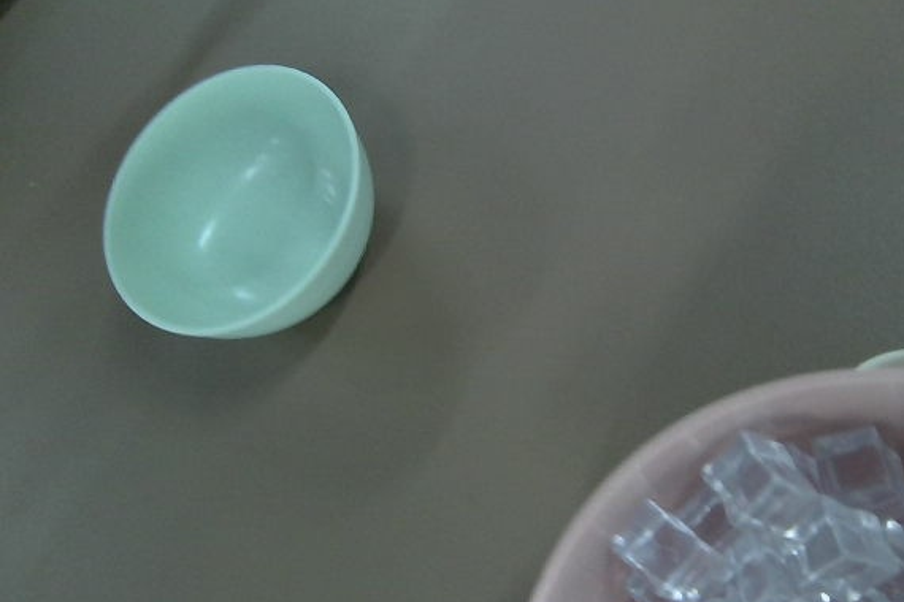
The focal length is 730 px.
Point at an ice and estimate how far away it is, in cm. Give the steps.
Pixel: (861, 474)
Opposite edges: (852, 430), (870, 510)
Size in pixels = √((870 − 852)² + (510 − 430)²) = 82 px
Real size ≈ 2.5 cm
Distance from the camera = focal length × real size ÷ size in pixels = 730 × 2.5 ÷ 82 = 22.3 cm
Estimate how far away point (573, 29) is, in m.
0.377
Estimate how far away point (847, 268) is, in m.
0.301
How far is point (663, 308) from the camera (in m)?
0.318
